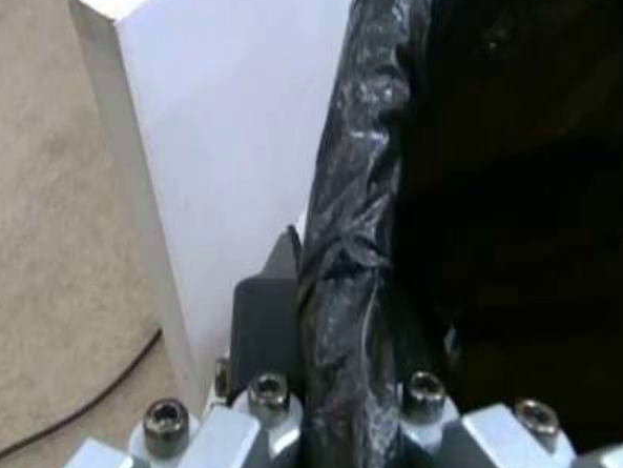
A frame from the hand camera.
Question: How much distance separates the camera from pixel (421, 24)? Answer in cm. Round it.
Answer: 14

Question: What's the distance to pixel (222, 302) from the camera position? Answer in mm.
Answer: 311

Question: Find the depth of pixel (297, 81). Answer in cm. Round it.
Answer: 30

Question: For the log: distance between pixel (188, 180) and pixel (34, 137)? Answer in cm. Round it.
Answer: 61

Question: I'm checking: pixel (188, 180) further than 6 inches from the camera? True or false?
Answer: true

